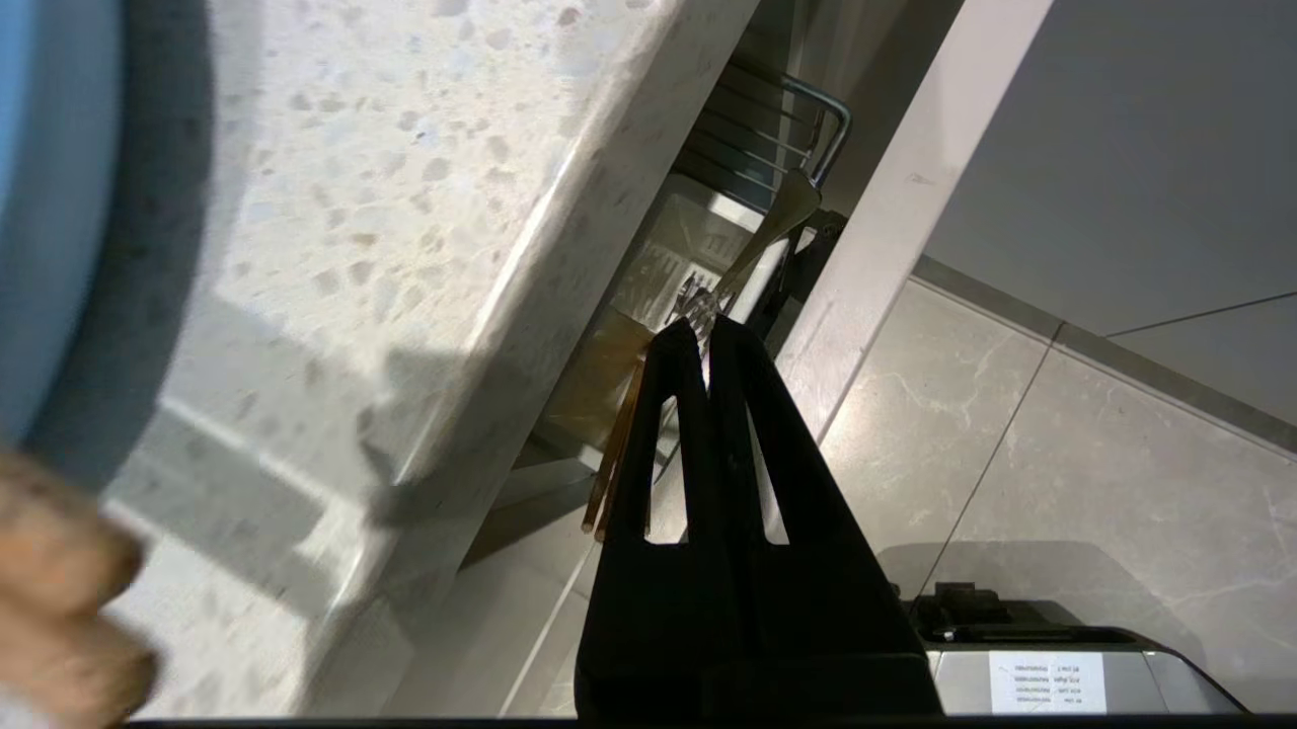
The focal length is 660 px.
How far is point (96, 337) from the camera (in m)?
0.12
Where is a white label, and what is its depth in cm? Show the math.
Pixel: (1047, 681)
Endpoints: (990, 682), (1104, 681)
Size in pixels = √((1104 − 990)² + (682 − 681)²) = 114 px
True size ≈ 9.9 cm
Distance from the camera = focal length × true size ÷ size in pixels = 660 × 9.9 ÷ 114 = 57.3 cm
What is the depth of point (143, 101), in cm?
11.8
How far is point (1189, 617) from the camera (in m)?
0.82
